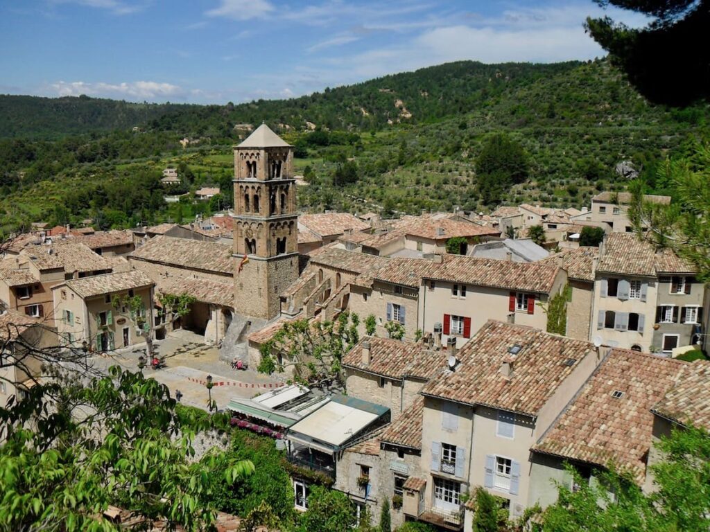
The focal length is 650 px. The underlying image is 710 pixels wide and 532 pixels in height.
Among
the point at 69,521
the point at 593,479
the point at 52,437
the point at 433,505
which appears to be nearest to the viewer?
the point at 69,521

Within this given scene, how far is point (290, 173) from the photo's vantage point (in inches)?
1730

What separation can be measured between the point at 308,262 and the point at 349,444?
20.8 m

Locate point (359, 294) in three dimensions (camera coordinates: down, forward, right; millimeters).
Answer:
(1696, 38375, 266)

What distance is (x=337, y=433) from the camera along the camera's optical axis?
26656mm

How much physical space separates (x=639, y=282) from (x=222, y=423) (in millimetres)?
27744

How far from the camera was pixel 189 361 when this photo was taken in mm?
41969

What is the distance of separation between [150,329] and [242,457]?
18.0 m

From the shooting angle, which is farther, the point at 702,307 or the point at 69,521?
the point at 702,307

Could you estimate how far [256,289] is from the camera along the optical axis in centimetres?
4325

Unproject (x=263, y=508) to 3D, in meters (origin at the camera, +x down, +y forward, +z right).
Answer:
(9.55, 25.58, -3.58)

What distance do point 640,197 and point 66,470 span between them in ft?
44.6

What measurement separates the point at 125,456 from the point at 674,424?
14.0m

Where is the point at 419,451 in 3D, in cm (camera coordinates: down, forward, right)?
(685, 2397, 239)

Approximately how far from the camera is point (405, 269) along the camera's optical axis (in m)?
36.4

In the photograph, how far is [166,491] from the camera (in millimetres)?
9148

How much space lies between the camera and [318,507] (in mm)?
23750

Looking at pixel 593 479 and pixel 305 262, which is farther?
pixel 305 262

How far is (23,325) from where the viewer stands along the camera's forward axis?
11.2 m

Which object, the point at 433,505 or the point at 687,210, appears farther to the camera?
the point at 433,505

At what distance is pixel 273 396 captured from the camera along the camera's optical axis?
103ft

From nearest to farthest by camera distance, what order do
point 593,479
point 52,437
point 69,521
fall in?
point 69,521 → point 52,437 → point 593,479

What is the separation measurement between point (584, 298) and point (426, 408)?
16017mm
